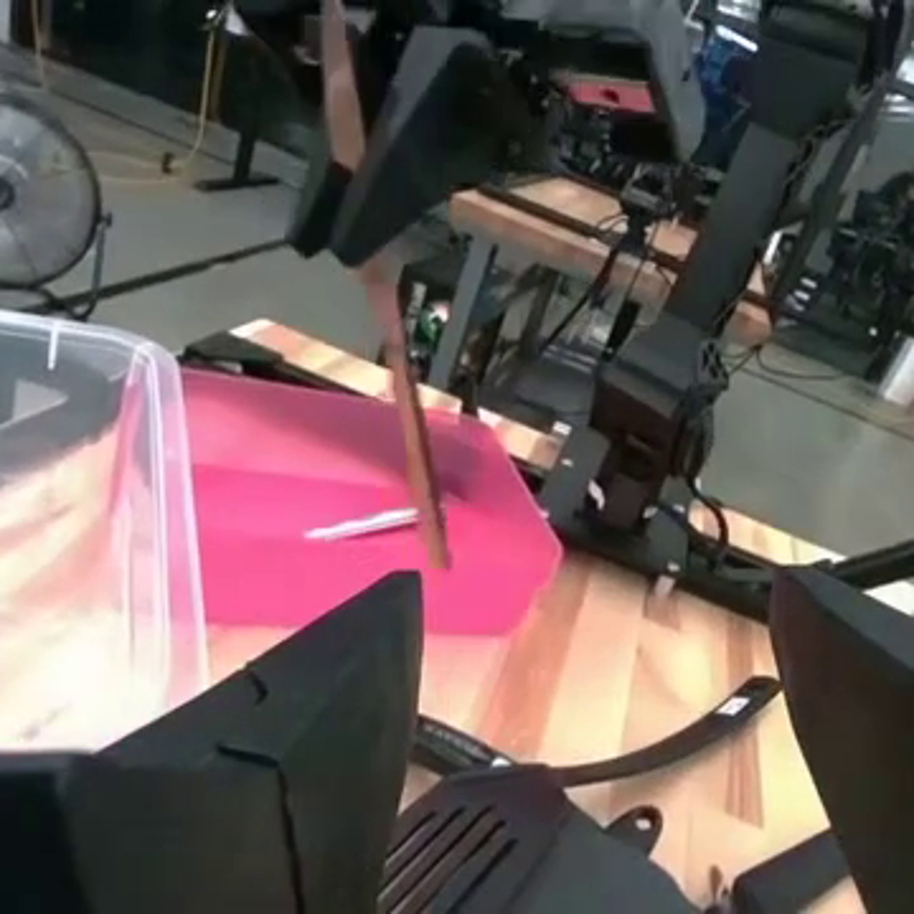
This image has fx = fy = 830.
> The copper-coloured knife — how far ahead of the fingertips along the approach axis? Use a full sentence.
Only counting the approach direction, the copper-coloured knife is forward of the fingertip plane by 7.8 inches.
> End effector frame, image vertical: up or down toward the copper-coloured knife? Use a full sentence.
For pointing at the copper-coloured knife, the required shift in the wrist image is up.
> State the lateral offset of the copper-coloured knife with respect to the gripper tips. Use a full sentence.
Compared with the fingertips, the copper-coloured knife sits off to the side by 2.9 inches left.
